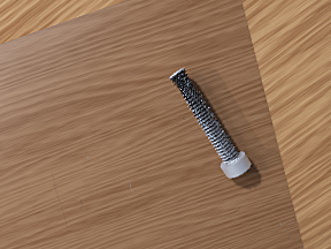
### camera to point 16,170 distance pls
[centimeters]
around 22.1 cm

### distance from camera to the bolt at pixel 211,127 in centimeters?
around 19.8 cm

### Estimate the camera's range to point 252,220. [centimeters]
around 22.2 cm

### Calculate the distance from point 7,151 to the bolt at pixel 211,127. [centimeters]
around 18.4 cm

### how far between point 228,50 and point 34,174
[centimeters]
around 20.8 cm

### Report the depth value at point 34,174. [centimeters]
around 22.1 cm

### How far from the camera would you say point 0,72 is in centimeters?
around 21.5 cm

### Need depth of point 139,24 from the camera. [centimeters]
around 21.1 cm

